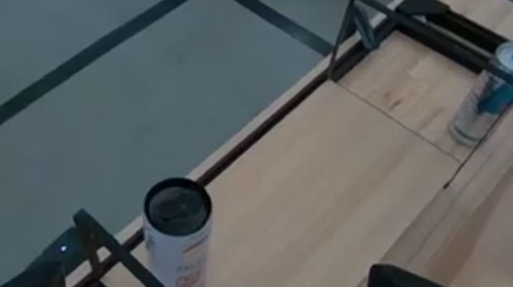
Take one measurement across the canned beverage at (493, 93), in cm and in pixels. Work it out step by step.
True size: about 4.9 cm
Edge pixels: (476, 79), (509, 106)
Size in the image = sqrt((509 - 476)^2 + (106 - 79)^2) = 43 px
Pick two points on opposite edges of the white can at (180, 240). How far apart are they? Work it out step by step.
True size: about 5.1 cm
Edge pixels: (145, 240), (209, 240)
Size in the image = 209 - 145 = 64 px
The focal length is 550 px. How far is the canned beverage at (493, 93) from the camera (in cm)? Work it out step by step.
Depth = focal length * true size / size in the image = 550 * 4.9 / 43 = 62.7 cm
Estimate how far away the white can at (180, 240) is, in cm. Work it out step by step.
Depth = focal length * true size / size in the image = 550 * 5.1 / 64 = 43.8 cm
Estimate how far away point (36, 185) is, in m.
1.683
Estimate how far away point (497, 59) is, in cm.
62.5
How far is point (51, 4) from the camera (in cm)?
214.4
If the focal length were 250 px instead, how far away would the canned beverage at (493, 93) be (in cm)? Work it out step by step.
Depth = focal length * true size / size in the image = 250 * 4.9 / 43 = 28.5 cm
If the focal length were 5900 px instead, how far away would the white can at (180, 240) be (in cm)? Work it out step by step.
Depth = focal length * true size / size in the image = 5900 * 5.1 / 64 = 470.2 cm
